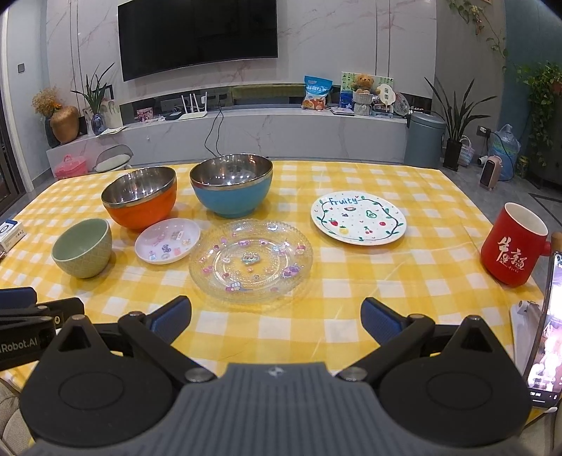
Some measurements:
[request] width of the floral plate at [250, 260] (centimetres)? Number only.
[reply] 15.0
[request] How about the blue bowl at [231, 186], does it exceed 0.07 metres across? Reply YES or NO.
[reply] YES.
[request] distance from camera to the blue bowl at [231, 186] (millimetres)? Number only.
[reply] 326
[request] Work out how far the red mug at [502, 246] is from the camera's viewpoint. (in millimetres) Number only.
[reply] 238
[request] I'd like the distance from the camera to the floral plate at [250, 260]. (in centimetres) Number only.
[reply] 31.0
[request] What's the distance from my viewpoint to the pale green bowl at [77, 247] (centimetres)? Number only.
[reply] 29.7
